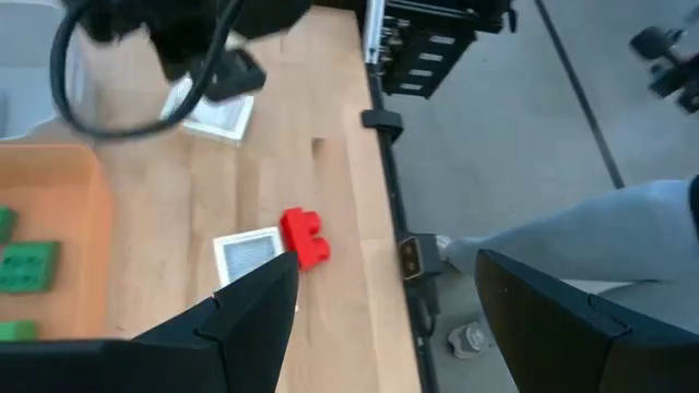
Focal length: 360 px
<question>Is it more than 0.2 m in a straight line from the gripper's fingertips to the orange tray at (55, 190)? Yes or no?</question>
<answer>Yes</answer>
<question>Please determine whether the small green plastic brick at (27, 262) is within 0.15 m of the gripper's fingertips in straight-line distance. Yes or no?</question>
<answer>No</answer>
